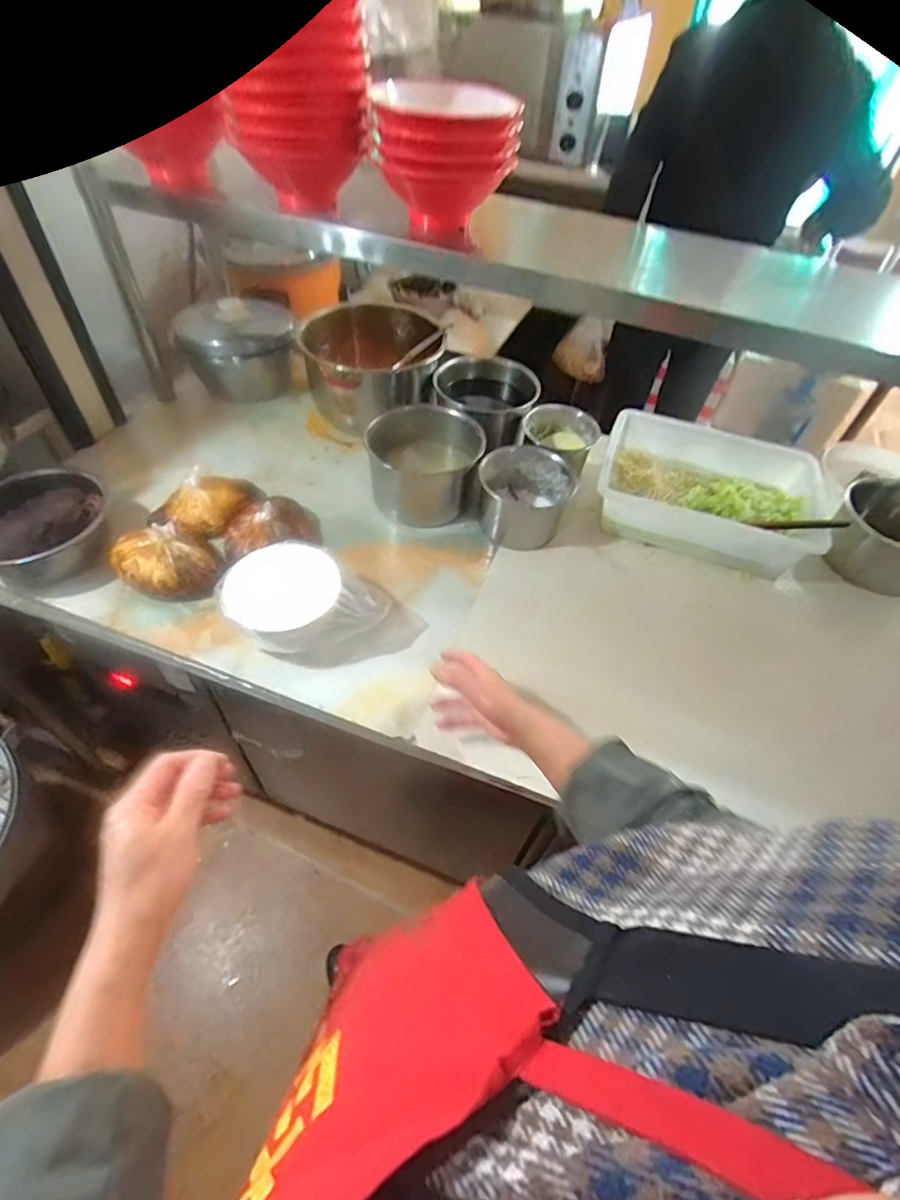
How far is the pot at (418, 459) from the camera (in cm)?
95.4
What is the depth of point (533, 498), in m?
0.889
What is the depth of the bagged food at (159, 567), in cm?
82.8
